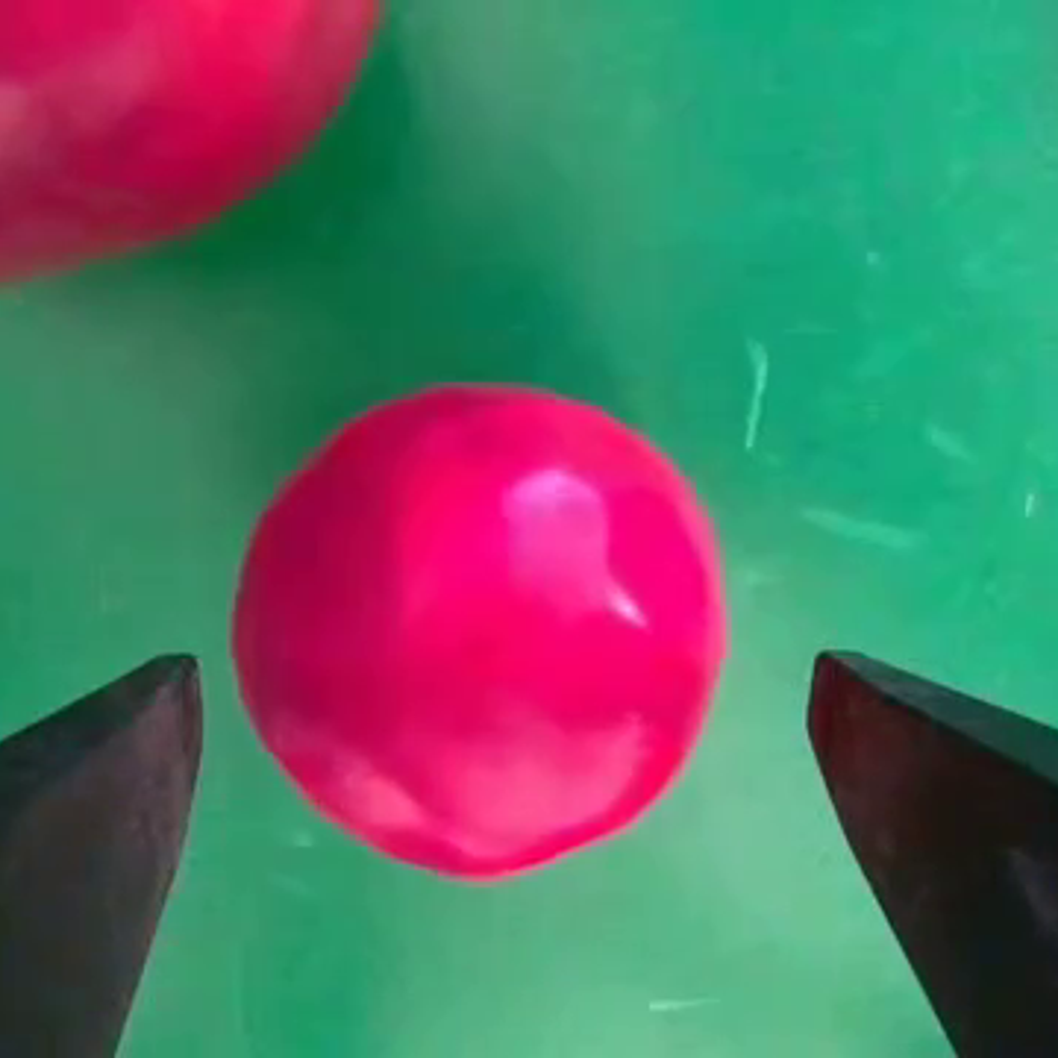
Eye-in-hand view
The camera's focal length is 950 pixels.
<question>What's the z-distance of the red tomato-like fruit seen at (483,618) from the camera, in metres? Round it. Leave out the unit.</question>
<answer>0.12</answer>
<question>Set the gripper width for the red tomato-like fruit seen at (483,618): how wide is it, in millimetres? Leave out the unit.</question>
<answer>68</answer>
